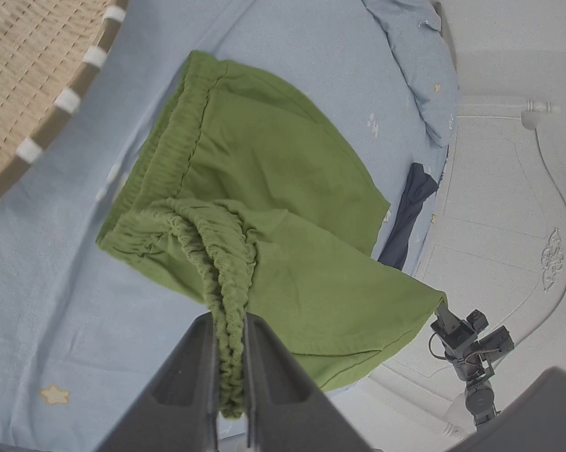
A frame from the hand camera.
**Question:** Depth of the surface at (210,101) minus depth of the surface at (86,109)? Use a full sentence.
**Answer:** Taking the surface at (86,109) as the reference, the surface at (210,101) is farther away by 5.2 centimeters.

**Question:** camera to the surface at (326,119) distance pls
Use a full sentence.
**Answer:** The distance between the camera and the surface at (326,119) comes out to 29.7 centimeters.

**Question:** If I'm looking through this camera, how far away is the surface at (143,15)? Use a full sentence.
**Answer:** The surface at (143,15) is at a depth of 12.1 centimeters.

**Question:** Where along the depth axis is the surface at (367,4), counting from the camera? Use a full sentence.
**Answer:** The surface at (367,4) has a depth from the camera of 33.8 centimeters.

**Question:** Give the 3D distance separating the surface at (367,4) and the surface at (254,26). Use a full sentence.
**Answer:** The distance from the surface at (367,4) to the surface at (254,26) is 33.1 centimeters.

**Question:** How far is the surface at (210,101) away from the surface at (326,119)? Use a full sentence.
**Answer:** The surface at (210,101) and the surface at (326,119) are 17.8 centimeters apart.

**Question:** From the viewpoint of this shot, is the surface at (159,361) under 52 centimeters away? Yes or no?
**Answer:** yes

